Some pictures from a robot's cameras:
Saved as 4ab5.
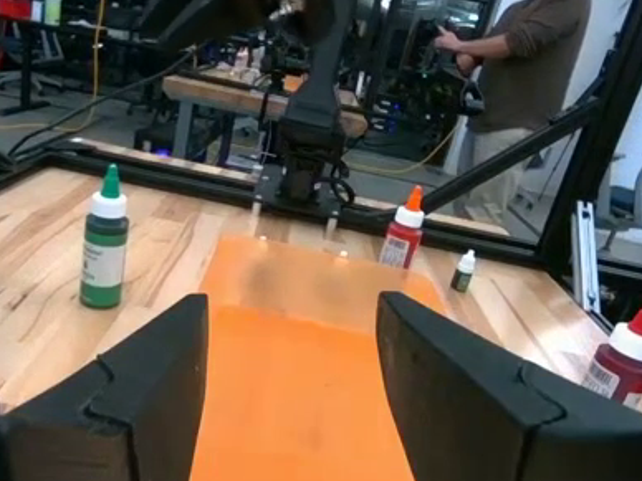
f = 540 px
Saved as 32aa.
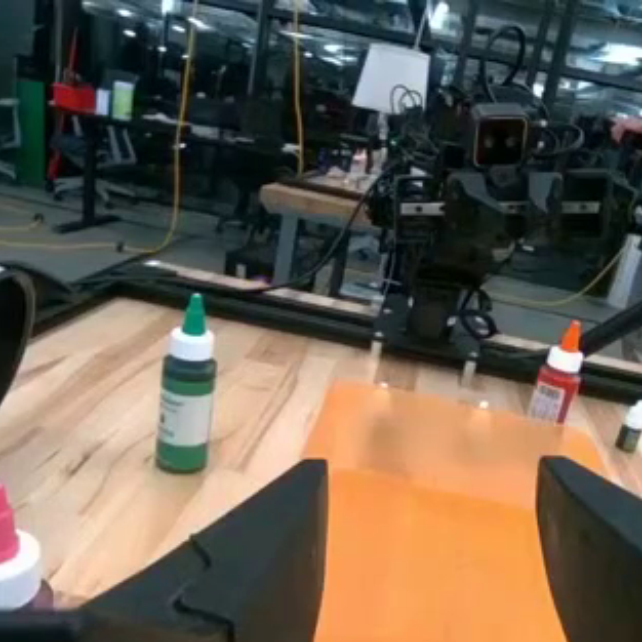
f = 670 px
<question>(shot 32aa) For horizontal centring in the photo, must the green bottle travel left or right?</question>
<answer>Right.</answer>
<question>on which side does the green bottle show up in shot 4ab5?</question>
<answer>Left.</answer>
